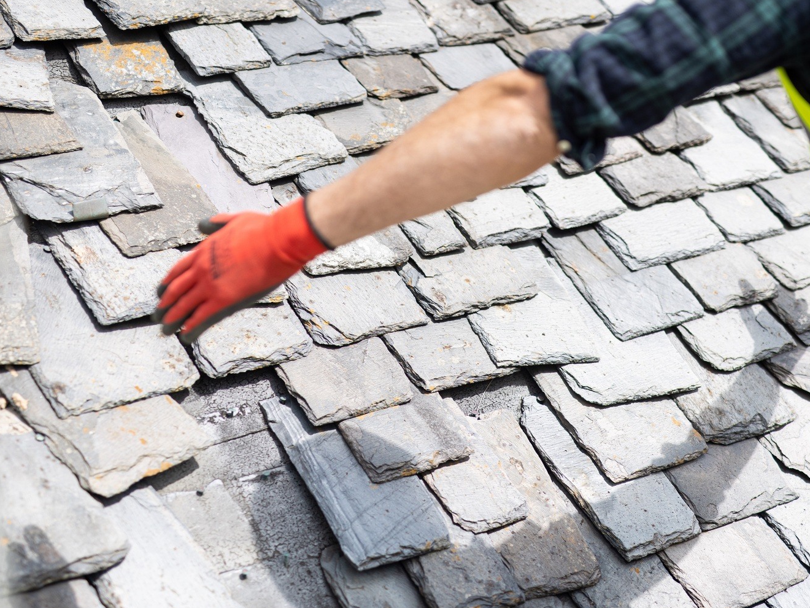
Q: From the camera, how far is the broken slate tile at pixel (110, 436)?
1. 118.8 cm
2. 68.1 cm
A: 1
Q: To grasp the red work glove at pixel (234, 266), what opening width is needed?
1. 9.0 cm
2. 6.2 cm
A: 1
